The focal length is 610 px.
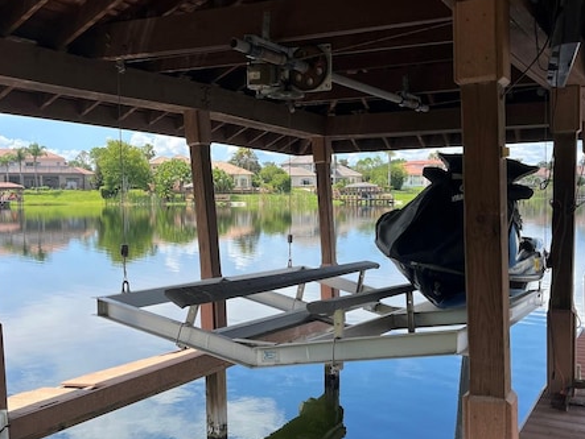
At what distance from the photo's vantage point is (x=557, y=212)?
4978mm

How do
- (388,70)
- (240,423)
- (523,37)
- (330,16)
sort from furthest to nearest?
1. (240,423)
2. (388,70)
3. (330,16)
4. (523,37)

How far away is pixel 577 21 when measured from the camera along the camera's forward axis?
2735 millimetres

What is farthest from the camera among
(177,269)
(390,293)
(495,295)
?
(177,269)

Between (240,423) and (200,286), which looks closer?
(200,286)

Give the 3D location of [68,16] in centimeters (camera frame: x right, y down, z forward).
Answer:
(-169, -153, 474)

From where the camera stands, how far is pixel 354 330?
4019 millimetres

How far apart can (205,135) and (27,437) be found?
319 centimetres

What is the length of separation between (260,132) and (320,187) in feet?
4.00

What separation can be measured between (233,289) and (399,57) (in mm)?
2878

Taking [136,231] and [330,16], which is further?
[136,231]

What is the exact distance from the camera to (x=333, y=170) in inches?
367

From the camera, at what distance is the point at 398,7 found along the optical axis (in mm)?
3854

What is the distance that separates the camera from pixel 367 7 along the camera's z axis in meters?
3.95

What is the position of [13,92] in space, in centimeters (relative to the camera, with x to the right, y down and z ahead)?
(-266, -120, 598)

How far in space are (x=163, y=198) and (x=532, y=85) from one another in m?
20.2

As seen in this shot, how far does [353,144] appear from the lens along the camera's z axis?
9.50 meters

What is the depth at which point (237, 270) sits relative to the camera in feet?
68.1

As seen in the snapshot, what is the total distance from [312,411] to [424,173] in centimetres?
554

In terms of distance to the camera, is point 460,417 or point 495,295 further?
point 460,417

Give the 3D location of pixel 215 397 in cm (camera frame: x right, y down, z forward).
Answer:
(-84, 196, 665)

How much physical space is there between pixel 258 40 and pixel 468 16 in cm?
161

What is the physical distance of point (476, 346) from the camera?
2799mm
